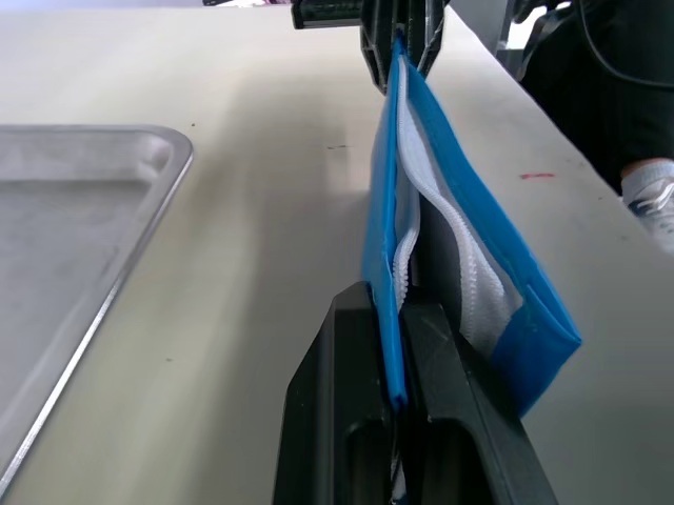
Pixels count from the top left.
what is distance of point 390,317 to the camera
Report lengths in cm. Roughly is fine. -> 7 centimetres
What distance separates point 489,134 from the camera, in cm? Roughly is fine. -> 27 centimetres
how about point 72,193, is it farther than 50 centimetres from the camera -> No
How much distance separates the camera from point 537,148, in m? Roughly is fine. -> 0.26 metres
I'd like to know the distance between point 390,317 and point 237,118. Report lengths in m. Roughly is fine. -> 0.27 metres
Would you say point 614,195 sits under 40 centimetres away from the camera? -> Yes
